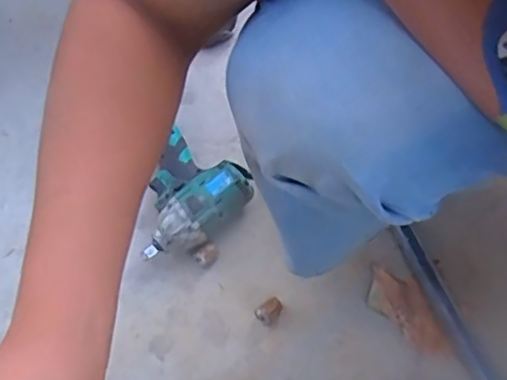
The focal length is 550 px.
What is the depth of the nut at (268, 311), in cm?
62.5
